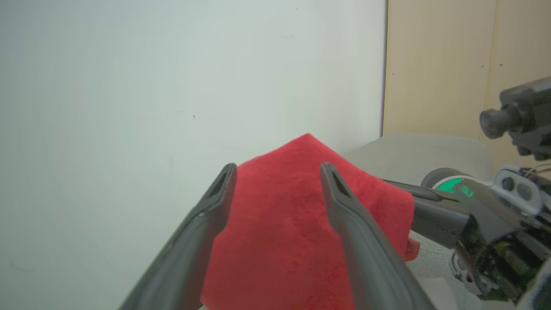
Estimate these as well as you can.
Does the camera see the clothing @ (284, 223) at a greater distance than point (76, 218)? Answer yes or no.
No.
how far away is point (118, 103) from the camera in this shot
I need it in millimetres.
Approx. 440 millimetres.
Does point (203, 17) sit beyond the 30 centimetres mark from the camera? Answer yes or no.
Yes.
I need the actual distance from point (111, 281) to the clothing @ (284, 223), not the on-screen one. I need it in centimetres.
Approx. 54.6 centimetres.
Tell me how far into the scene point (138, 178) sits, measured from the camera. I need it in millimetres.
Approx. 482 millimetres.
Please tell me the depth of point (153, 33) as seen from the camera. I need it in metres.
Approx. 0.470 metres.
